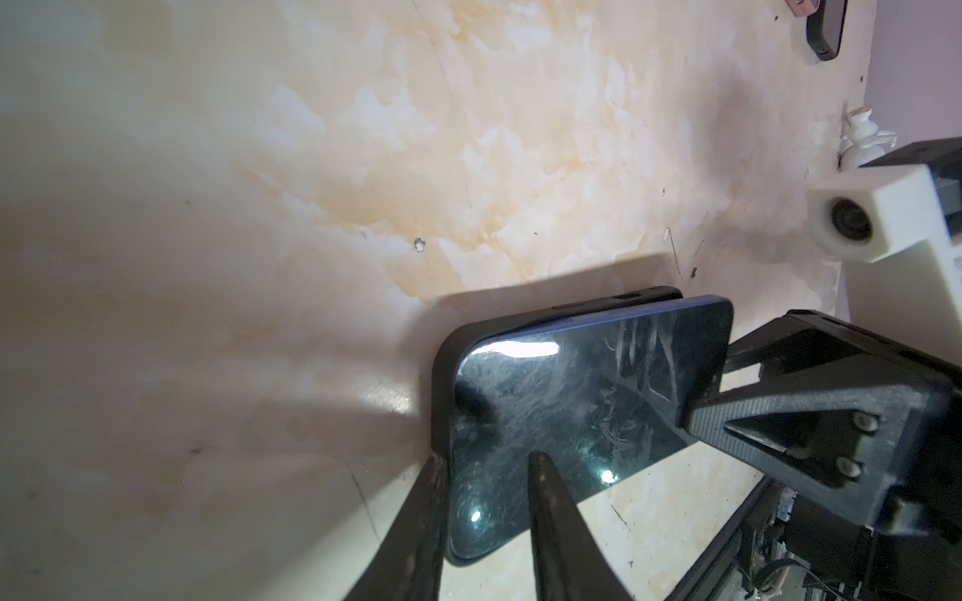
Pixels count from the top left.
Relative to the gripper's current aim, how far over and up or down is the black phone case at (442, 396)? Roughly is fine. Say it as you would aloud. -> Left: twelve millimetres; up: eighteen millimetres
